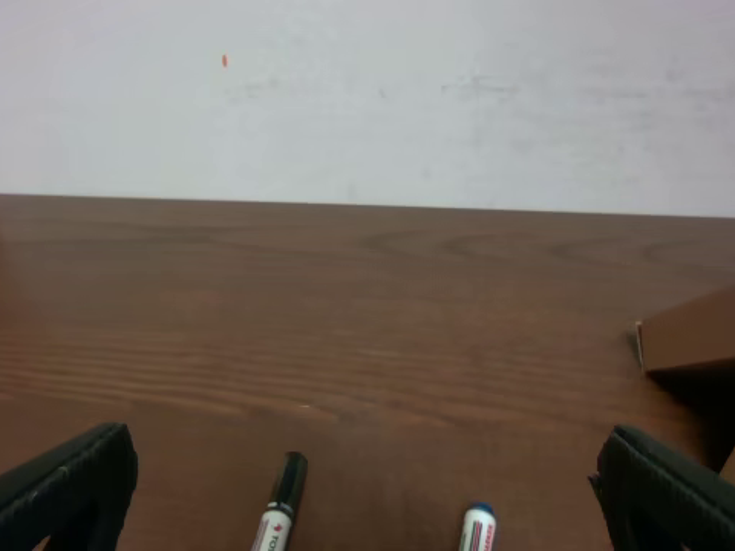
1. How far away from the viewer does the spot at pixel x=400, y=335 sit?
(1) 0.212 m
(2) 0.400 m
2
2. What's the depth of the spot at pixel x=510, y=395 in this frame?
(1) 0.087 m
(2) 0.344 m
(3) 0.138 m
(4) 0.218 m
2
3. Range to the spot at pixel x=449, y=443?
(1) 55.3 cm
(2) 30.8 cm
2
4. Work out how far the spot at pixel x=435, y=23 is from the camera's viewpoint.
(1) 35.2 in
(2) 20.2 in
2
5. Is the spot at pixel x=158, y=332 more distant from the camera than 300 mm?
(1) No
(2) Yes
2
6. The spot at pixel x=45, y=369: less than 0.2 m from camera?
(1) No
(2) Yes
1
